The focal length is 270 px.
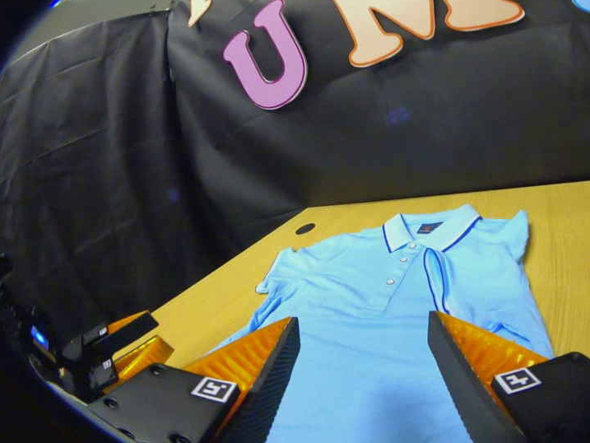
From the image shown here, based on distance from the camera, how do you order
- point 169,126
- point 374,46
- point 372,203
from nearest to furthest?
1. point 374,46
2. point 372,203
3. point 169,126

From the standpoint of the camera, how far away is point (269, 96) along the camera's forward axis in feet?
2.063

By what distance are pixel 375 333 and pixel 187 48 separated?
112.4cm

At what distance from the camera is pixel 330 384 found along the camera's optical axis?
0.692ft

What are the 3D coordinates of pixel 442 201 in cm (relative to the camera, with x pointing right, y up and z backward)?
(29.9, 4.5, -47.6)

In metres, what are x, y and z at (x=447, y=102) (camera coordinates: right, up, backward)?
(0.262, 0.246, -0.369)

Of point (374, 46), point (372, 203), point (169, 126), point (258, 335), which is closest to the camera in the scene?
point (258, 335)

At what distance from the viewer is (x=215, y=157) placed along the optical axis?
2.897ft

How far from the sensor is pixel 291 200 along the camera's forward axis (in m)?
0.823

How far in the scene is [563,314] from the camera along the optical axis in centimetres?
12.8

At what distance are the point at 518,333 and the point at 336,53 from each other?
24.16 inches

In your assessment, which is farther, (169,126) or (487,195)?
(169,126)

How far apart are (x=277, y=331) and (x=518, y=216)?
338 millimetres

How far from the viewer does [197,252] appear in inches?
32.97

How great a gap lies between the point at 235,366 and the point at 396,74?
53.7cm

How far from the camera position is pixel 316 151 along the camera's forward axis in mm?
647

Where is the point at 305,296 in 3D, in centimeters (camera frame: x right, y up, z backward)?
(1.2, -12.5, -37.7)

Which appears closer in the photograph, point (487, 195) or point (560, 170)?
point (560, 170)

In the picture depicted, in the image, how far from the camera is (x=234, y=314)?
41.7cm

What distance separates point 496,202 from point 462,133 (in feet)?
0.524

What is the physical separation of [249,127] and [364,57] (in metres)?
0.431

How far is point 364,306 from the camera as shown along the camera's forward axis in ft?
0.997

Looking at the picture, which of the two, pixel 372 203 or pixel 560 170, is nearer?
pixel 560 170
